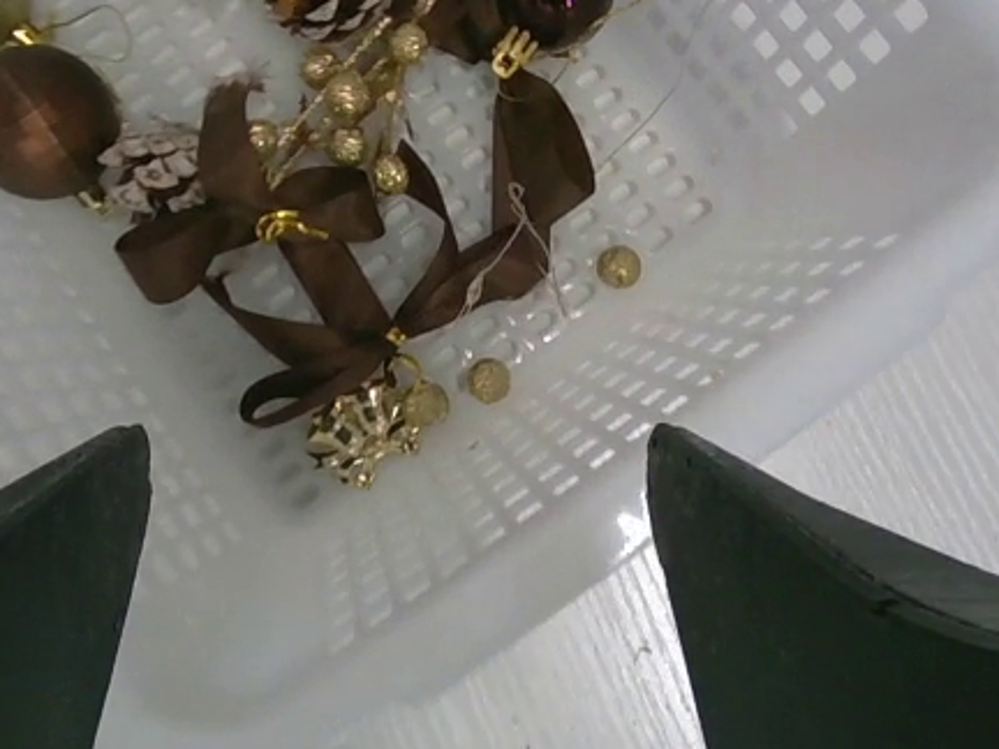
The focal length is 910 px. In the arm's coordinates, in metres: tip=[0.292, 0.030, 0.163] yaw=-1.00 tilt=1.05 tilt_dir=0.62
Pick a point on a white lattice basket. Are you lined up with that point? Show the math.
White lattice basket: pixel (946, 135)
Spot straight below the gripper: (438, 471)
Offset right in the picture ≈ 0.123 m
Offset up in the picture ≈ 0.075 m
Picture right, in the arm's axes = (cos(yaw), sin(yaw)) = (cos(-1.00), sin(-1.00)) = (0.540, -0.841)
Picture up, in the arm's axes = (-sin(yaw), cos(yaw)) = (0.841, 0.540)
Move = offset right × picture right + offset up × picture up = 0.123 × (0.540, -0.841) + 0.075 × (0.841, 0.540) = (0.129, -0.063) m
New position = tip + move = (0.292, 0.030) + (0.129, -0.063) = (0.421, -0.033) m
Length of the move = √(0.129² + (-0.063)²) = 0.144 m
Lined up (within 0.02 m)? 0.144 ≥ 0.02, so no
